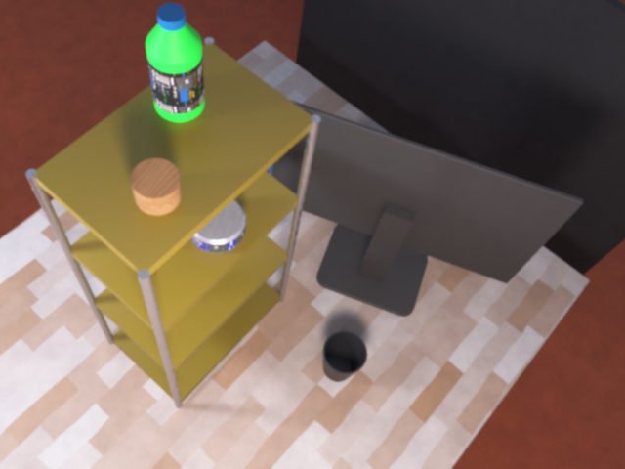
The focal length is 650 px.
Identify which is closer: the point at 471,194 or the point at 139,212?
the point at 139,212

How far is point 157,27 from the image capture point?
716mm

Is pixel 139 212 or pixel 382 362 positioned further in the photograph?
pixel 382 362

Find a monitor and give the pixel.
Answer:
(414, 212)

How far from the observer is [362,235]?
1.463 metres

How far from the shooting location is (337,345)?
1.298 m

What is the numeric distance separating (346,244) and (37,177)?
0.805 metres

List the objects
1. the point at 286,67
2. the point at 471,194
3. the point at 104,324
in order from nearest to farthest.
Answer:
the point at 471,194 → the point at 104,324 → the point at 286,67

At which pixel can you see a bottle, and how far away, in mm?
(176,65), 728 mm

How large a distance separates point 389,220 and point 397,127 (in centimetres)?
72.9

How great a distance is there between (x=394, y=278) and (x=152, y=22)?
5.494 ft

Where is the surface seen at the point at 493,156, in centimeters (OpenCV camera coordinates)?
(46.3, -19.8, 168.3)

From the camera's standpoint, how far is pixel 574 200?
1.028 m

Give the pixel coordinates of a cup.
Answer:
[343,356]

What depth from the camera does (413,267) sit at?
56.72 inches

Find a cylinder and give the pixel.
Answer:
[156,186]

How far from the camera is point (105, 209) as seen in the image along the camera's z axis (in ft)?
2.448

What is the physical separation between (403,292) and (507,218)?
353 millimetres

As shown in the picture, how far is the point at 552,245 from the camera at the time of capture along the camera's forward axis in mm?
1755

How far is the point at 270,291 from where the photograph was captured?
136.5cm

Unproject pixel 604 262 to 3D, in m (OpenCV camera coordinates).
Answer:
(0.993, 0.095, 2.263)
